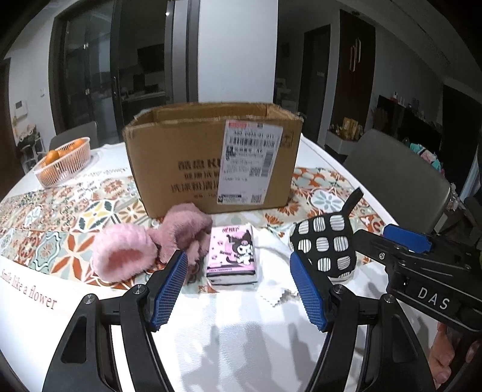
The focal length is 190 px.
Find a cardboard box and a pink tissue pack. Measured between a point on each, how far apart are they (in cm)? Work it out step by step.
Cardboard box: pixel (173, 143), depth ≈ 20.5 cm
Pink tissue pack: pixel (231, 263), depth ≈ 18.8 cm
Difference across the image ≈ 15.3 cm
Depth difference = 20.5 - 18.8 = 1.7 cm
Distance = √(difference across the image² + depth difference²) = √(15.3² + 1.7²) = 15.4 cm
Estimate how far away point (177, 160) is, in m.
0.221
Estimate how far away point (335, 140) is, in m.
2.029
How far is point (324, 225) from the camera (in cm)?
19.5
